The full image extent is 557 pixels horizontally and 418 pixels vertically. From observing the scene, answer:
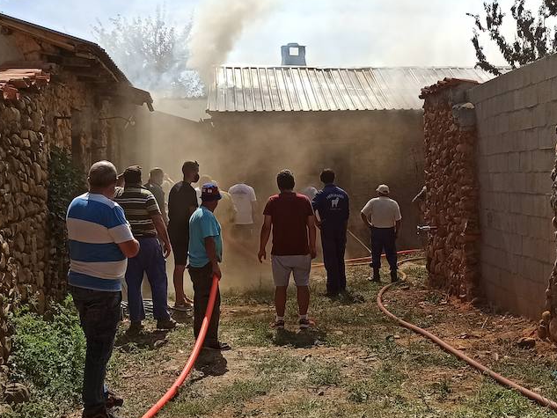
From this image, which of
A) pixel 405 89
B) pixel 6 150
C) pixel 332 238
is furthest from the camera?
pixel 405 89

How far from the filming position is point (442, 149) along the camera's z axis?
1191 cm

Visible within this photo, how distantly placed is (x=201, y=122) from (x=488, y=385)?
1425 centimetres

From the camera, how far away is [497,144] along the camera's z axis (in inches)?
386

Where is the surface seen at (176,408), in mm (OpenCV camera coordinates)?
(-789, 1557, 6232)

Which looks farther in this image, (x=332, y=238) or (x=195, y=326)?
(x=332, y=238)

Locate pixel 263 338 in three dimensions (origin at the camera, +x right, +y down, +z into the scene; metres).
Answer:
(-0.16, 1.43, 8.81)

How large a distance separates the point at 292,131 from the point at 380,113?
228 cm

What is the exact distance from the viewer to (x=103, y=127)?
1356 centimetres

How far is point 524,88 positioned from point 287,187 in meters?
2.92

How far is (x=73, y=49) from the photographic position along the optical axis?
1020 cm

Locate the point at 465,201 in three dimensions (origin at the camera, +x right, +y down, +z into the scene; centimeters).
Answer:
(257, -11, 1079)

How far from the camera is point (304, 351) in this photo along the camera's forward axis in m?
8.25

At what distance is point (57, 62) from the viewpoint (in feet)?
34.6

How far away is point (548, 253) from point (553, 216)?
845mm

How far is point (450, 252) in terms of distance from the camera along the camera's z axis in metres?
11.5

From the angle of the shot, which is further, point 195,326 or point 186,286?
point 186,286

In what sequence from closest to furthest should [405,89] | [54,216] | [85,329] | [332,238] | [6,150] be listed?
[85,329], [6,150], [54,216], [332,238], [405,89]

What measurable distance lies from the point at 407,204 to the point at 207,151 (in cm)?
524

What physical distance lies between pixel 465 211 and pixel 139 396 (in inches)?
229

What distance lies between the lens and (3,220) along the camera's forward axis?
22.5 feet

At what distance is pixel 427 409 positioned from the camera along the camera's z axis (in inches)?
238

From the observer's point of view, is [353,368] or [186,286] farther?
[186,286]
